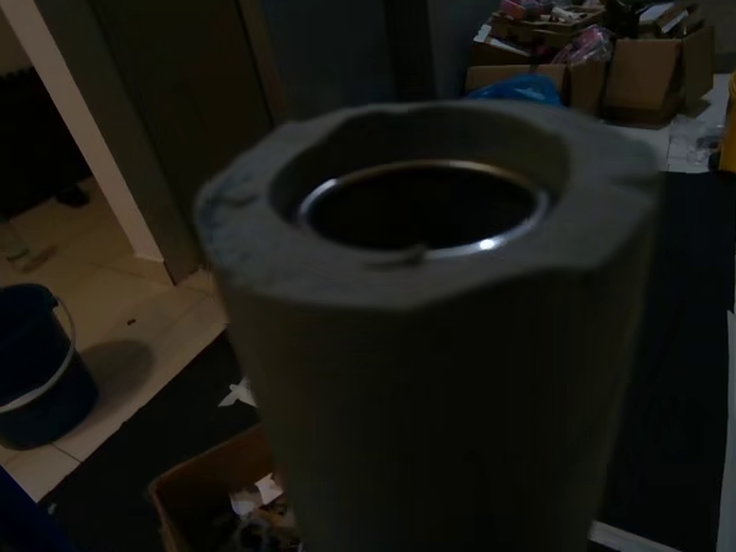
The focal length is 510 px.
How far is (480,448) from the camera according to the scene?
0.066 metres

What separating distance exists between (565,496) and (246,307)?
0.055 metres

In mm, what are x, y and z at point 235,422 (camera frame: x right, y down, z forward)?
(-263, 291, 1006)

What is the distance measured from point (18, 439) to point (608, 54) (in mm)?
1819

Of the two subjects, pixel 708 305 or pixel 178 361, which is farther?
pixel 178 361

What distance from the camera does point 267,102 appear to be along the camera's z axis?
1.070m

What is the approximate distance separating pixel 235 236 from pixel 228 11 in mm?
1078

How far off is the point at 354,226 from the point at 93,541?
39.36 inches

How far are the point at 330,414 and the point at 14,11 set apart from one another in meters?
1.456

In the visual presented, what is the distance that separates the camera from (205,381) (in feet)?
3.676

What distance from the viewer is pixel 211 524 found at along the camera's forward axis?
0.755 metres

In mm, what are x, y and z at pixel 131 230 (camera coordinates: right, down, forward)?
(-665, -127, 1426)

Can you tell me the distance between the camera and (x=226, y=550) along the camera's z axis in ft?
2.295

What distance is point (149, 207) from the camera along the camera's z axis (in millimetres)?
1365

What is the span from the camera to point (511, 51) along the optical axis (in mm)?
1600

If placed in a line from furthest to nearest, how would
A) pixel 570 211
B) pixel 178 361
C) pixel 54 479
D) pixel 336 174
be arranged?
1. pixel 178 361
2. pixel 54 479
3. pixel 336 174
4. pixel 570 211

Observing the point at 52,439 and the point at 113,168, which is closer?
the point at 52,439

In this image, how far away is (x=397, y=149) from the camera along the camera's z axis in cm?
9.3

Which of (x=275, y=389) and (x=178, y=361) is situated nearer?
(x=275, y=389)

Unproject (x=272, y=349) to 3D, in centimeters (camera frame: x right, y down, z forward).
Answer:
(-1.2, 1.0, 6.6)

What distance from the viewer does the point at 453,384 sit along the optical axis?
61mm

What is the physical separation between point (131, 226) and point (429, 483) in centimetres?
151.3

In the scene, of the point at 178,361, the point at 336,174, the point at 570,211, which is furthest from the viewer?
the point at 178,361
